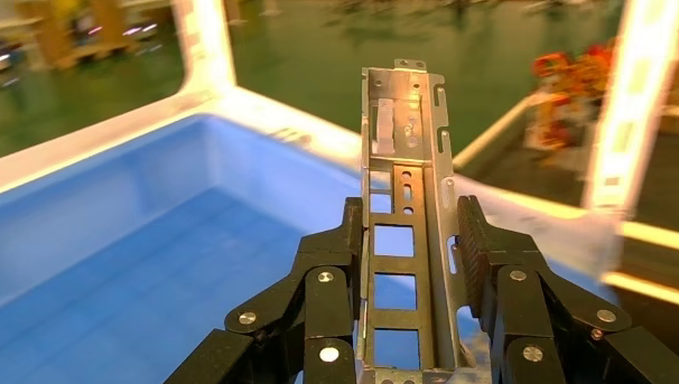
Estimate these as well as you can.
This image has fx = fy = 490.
Which lies at the greater depth: the surface at x=524, y=321 or the surface at x=407, y=127? Reply in plain English.
=> The surface at x=407, y=127, I'd say.
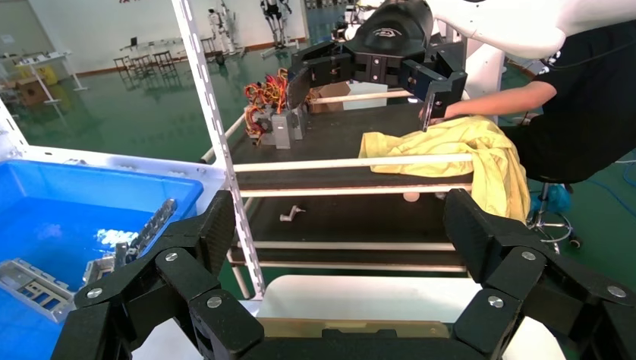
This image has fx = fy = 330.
Which lies at the greater depth: the surface at x=266, y=254 or the surface at x=255, y=90? Reply in plain English.
=> The surface at x=255, y=90, I'd say.
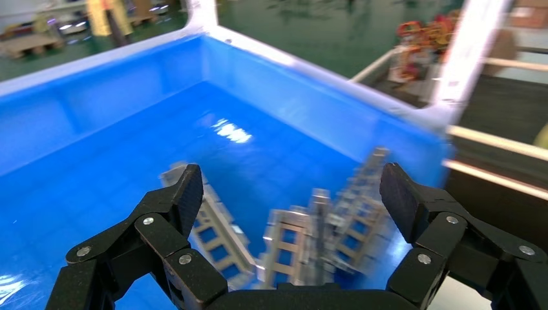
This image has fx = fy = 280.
Which lies at the greater depth: the surface at x=422, y=268 or the surface at x=395, y=75? Reply in plain English.
=> The surface at x=395, y=75, I'd say.
